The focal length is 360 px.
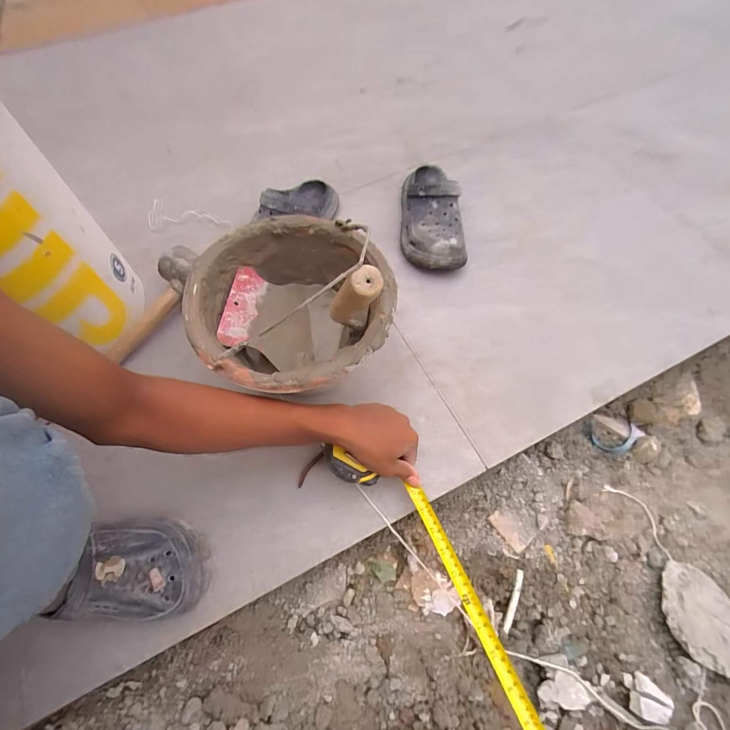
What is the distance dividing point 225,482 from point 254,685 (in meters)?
0.23

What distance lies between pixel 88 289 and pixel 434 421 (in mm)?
509

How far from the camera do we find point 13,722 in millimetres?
384

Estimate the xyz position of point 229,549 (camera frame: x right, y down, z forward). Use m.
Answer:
(-0.170, 0.231, 0.456)

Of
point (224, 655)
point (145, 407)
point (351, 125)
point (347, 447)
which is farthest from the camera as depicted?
point (351, 125)

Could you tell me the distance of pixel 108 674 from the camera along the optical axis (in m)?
0.40

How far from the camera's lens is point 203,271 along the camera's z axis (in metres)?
0.45

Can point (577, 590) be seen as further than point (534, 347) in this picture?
No

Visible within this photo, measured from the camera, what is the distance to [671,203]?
2.277 feet

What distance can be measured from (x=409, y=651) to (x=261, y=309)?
46.4cm

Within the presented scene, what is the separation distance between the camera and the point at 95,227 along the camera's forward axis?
52.4 cm

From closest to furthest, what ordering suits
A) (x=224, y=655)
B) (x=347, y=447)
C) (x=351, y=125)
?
(x=347, y=447)
(x=224, y=655)
(x=351, y=125)

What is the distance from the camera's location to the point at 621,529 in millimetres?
494

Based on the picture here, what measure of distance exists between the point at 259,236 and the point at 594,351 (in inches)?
20.49

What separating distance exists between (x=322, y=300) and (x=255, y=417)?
0.756 feet

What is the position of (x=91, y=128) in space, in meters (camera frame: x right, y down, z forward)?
(-0.661, -0.573, 0.882)

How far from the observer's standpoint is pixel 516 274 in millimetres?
637

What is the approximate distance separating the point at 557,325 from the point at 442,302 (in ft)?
0.61

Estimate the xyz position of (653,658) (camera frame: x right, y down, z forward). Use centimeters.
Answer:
(34.1, 34.6, 43.0)

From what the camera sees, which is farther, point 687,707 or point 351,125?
point 351,125

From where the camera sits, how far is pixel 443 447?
0.51 m

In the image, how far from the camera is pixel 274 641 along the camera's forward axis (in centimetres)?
44.6
